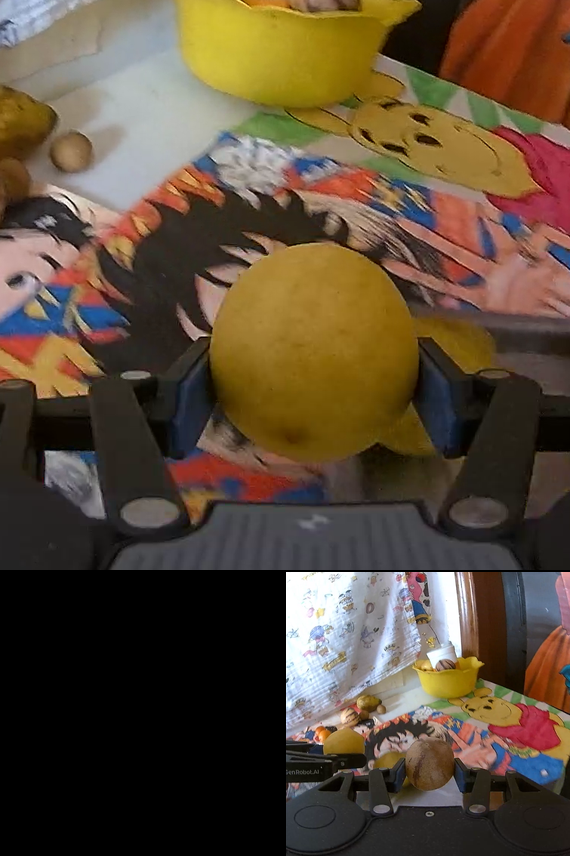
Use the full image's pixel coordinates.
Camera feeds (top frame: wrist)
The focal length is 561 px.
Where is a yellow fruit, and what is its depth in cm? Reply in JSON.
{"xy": [314, 352], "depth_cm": 11.6}
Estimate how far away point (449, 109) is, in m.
0.531
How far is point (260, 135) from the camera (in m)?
0.417
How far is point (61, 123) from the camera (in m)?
0.378
